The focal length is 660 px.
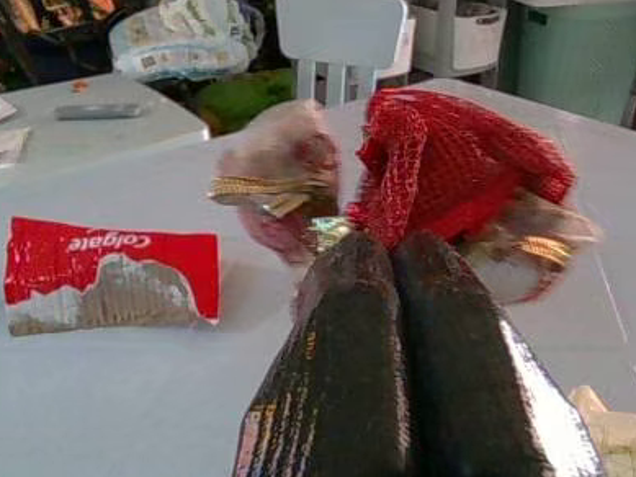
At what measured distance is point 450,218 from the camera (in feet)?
0.383

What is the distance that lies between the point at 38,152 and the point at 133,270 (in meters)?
0.935

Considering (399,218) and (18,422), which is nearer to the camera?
(399,218)

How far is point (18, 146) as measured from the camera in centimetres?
119.3

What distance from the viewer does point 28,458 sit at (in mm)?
276

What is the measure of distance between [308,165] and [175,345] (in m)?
0.220

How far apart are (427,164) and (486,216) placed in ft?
0.046

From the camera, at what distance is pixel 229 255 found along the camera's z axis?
1.354 ft

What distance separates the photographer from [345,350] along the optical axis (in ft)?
0.215

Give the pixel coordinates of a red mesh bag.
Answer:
(460, 162)

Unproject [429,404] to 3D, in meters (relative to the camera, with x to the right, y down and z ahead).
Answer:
(0.011, 0.016, 0.065)

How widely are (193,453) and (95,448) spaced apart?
4.2 centimetres

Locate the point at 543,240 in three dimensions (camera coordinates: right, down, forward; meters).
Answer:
(0.040, 0.000, 0.120)

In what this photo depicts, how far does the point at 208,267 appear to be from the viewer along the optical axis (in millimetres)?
351

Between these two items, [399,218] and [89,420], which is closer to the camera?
[399,218]

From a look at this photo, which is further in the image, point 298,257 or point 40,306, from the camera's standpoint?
point 40,306

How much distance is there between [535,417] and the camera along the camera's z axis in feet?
0.207

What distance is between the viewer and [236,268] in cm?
40.0
